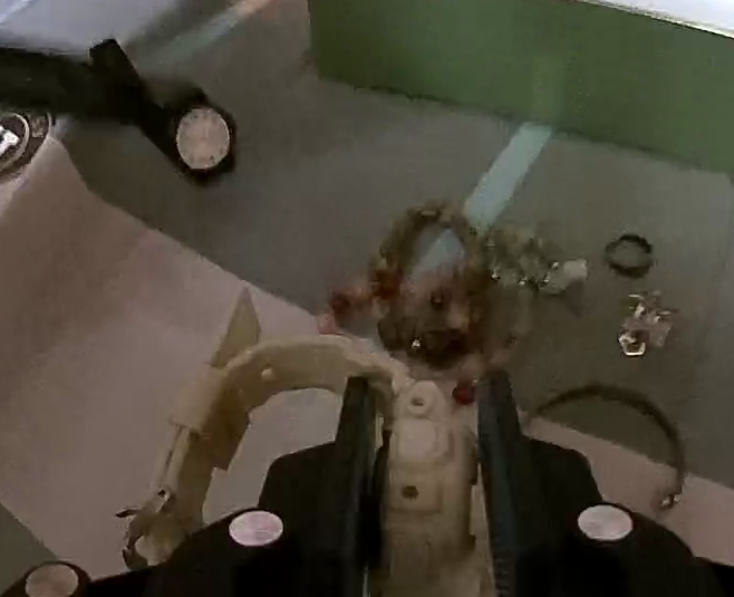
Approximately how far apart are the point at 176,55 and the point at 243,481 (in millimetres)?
255

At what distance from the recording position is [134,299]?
0.270m

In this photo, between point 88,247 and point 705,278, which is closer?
point 705,278

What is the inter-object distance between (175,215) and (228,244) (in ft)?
0.106

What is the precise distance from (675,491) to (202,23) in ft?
1.163

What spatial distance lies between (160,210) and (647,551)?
0.877 ft

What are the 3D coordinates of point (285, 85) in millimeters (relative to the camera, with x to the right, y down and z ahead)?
(-44, -111, 347)

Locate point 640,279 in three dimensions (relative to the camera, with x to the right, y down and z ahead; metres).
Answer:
(0.108, -0.006, 0.258)

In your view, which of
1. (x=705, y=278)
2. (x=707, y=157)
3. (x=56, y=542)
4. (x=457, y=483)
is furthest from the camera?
(x=707, y=157)

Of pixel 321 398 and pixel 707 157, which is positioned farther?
pixel 707 157

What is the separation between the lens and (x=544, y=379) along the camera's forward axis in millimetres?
236

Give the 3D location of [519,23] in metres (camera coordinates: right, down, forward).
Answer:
(0.065, -0.118, 0.274)

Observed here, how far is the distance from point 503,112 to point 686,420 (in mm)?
172

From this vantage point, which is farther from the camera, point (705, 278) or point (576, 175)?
point (576, 175)

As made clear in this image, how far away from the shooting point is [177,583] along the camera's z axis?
2.92 inches

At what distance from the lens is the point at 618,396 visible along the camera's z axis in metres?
0.228

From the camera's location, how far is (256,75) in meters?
0.355

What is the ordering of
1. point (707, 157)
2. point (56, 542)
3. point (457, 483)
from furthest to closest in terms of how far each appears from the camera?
1. point (707, 157)
2. point (56, 542)
3. point (457, 483)

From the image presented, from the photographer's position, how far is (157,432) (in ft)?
0.768

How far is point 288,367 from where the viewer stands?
137 mm

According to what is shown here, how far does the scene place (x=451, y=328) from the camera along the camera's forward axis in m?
0.246

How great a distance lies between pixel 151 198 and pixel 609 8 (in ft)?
0.715

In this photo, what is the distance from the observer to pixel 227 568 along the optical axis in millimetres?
77
